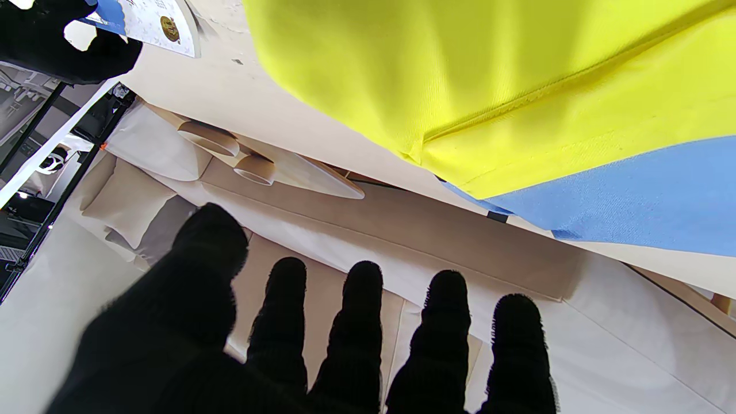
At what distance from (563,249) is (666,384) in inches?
7.80

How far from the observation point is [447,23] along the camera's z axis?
13.4 cm

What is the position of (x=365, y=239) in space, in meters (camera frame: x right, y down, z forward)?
(0.023, 0.047, 0.569)

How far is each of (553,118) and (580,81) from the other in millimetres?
20

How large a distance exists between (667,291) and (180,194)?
1.019 m

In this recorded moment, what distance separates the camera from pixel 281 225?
0.666m

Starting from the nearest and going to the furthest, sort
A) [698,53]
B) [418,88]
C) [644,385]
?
1. [698,53]
2. [418,88]
3. [644,385]

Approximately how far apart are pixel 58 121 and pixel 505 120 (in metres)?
1.428

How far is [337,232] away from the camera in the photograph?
599 millimetres

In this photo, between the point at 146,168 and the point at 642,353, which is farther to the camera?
the point at 146,168

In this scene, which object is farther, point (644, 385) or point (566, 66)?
point (644, 385)

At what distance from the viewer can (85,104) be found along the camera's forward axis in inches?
43.76

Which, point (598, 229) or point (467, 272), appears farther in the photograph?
point (467, 272)

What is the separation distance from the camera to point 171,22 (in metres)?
0.358

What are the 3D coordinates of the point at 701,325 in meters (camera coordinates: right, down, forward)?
(0.458, 0.147, 0.401)

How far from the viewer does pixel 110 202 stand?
2.851 feet

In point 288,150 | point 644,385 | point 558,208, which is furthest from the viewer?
point 288,150

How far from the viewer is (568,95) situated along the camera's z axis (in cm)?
13.5

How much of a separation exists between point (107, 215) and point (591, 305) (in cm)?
109.3

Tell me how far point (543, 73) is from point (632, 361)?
1.517ft

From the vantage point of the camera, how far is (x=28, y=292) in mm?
757

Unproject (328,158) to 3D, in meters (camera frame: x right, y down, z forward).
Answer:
(-0.043, -0.097, 0.556)

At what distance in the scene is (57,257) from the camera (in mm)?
804
